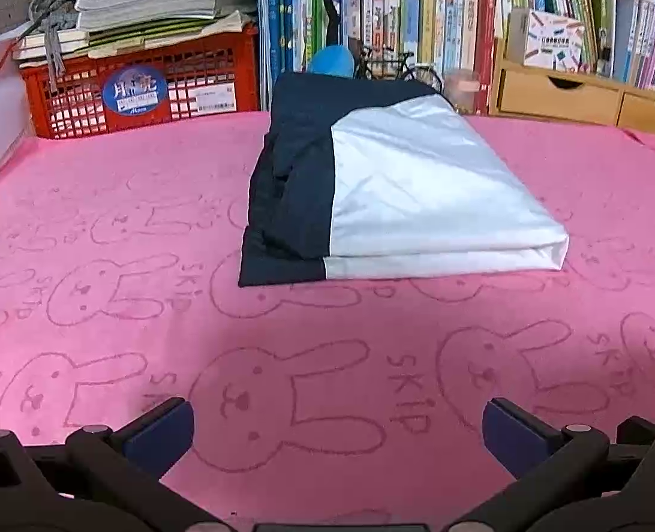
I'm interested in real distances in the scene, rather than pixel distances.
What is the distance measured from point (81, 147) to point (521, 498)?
644 mm

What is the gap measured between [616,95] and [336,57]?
47.6 centimetres

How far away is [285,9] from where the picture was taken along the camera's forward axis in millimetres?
541

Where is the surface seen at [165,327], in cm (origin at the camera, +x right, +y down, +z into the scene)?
(-9.9, 3.6, 26.1)

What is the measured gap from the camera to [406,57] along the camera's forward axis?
614 mm

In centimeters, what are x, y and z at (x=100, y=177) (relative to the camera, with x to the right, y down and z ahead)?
(-25.5, -10.2, 45.2)

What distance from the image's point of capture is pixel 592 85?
60.0 cm

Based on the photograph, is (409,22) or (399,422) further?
(409,22)

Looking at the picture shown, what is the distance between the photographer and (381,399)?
0.721 feet

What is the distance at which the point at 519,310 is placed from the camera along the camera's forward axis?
0.894 ft

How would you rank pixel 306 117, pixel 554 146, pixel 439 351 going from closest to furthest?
1. pixel 439 351
2. pixel 306 117
3. pixel 554 146

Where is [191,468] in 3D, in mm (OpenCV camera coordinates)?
(-64, 93, 187)

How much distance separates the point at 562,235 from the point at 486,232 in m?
0.059

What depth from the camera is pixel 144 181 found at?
0.435 m

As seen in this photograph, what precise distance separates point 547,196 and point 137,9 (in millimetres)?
526

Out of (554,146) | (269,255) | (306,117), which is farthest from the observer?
(554,146)

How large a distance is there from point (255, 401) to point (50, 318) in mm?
168

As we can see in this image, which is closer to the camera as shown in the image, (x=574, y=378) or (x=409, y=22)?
(x=574, y=378)

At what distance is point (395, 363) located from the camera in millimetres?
239

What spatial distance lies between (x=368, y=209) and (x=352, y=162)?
4.4cm

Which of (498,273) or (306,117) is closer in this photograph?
(498,273)

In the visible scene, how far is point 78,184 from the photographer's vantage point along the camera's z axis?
445mm

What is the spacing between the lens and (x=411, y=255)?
0.299m
